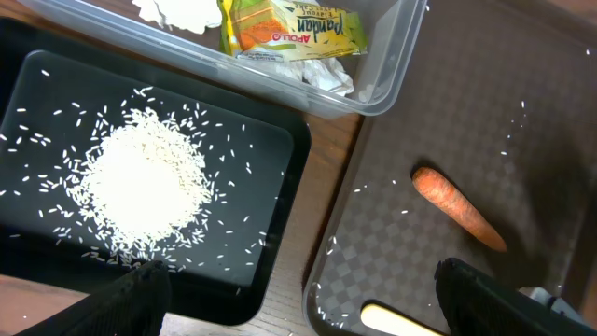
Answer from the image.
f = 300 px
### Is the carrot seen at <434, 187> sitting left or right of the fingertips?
Right.

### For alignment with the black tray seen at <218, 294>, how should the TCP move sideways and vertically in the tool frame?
Left by 3.1 inches, down by 6.3 inches.

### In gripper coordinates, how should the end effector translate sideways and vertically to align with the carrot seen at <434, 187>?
Right by 5.2 inches, down by 3.0 inches.

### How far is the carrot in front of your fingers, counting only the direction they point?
Approx. 7.6 inches.

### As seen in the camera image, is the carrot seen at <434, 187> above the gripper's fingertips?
Yes.

